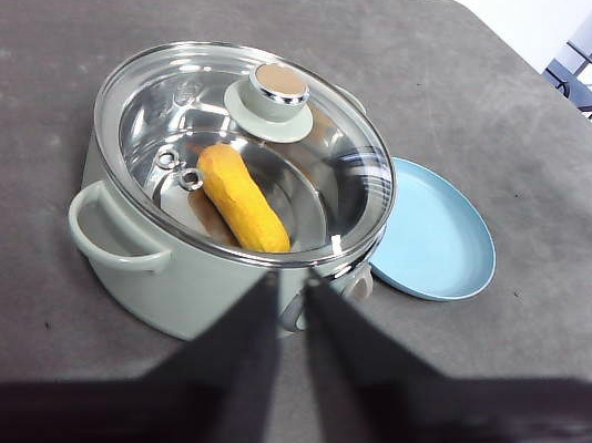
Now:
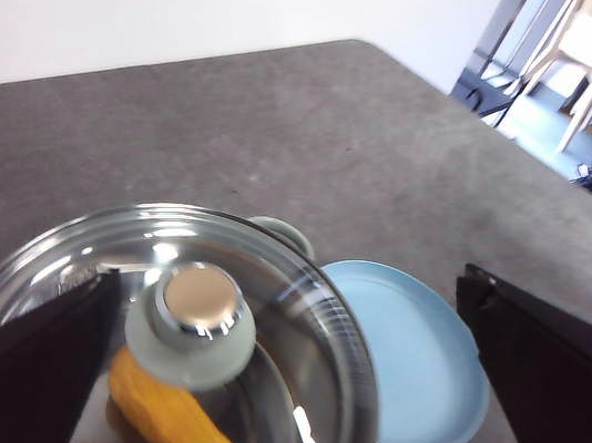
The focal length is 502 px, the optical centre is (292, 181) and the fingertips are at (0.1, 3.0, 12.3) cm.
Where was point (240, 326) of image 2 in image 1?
[302, 112]
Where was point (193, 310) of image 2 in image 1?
[274, 87]
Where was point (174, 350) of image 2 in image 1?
[255, 114]
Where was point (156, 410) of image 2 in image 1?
[230, 182]
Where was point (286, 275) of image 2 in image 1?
[337, 122]
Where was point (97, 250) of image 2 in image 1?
[211, 69]
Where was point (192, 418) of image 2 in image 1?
[254, 195]
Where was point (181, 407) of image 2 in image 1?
[248, 186]
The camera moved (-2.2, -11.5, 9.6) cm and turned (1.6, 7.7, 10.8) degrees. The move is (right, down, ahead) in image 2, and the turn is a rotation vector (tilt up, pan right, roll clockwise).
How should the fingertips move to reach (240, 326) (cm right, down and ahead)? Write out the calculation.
Match in image 1: (302, 112)
Lens distortion: small
With the camera's turn undone = (302, 112) rotated by (-1.6, -7.7, -10.8) degrees = (223, 131)
Disparity in y = 131 - 326 = -195 px
Pixels from centre = 131 - 181 = -50 px
Depth = (focal length * move down - pixels from centre * move ahead) / disparity = (502 * (-11.5) - (-50) * 9.6) / (-195) = (-5773 - (-480)) / (-195) = -5293 / (-195) = 27.1 cm
Right of the camera = (x - centre x) * depth / focal length = (240 - 292) * 27.1 / 502 = -2.8 cm
Down from the camera = (y - centre y) * depth / focal length = (326 - 181) * 27.1 / 502 = 7.8 cm
From the fingertips = (right, down, depth) - fingertips = (-2.8, 7.8, 27.1) - (0.1, 3.0, 12.3) = (-2.9, 4.8, 14.8) cm
Between the fingers? no
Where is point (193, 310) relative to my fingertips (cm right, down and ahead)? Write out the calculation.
Match in image 1: (274, 87)
Lens distortion: small
With the camera's turn undone = (274, 87) rotated by (-1.6, -7.7, -10.8) degrees = (190, 111)
Disparity in y = 111 - 310 = -199 px
Pixels from centre = 111 - 181 = -70 px
Depth = (focal length * move down - pixels from centre * move ahead) / disparity = (502 * (-11.5) - (-70) * 9.6) / (-199) = (-5773 - (-672)) / (-199) = -5101 / (-199) = 25.6 cm
Right of the camera = (x - centre x) * depth / focal length = (193 - 292) * 25.6 / 502 = -5.0 cm
Down from the camera = (y - centre y) * depth / focal length = (310 - 181) * 25.6 / 502 = 6.6 cm
From the fingertips = (right, down, depth) - fingertips = (-5.0, 6.6, 25.6) - (0.1, 3.0, 12.3) = (-5.1, 3.6, 13.3) cm
Between the fingers? no
